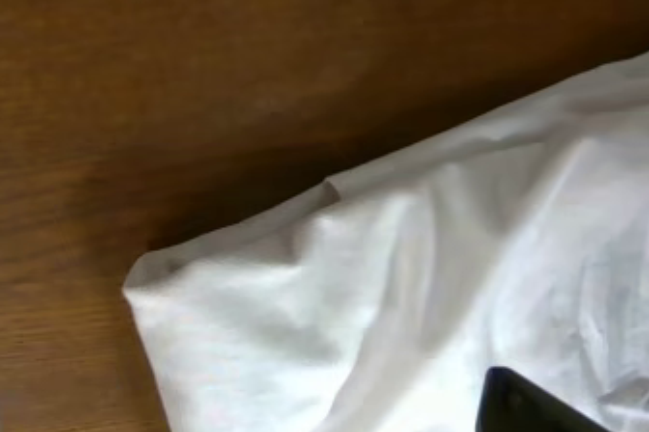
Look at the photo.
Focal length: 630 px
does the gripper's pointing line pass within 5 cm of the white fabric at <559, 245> No
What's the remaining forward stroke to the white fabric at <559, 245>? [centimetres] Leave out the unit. 11
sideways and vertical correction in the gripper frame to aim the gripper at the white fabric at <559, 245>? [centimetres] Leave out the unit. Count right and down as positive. (11, 4)
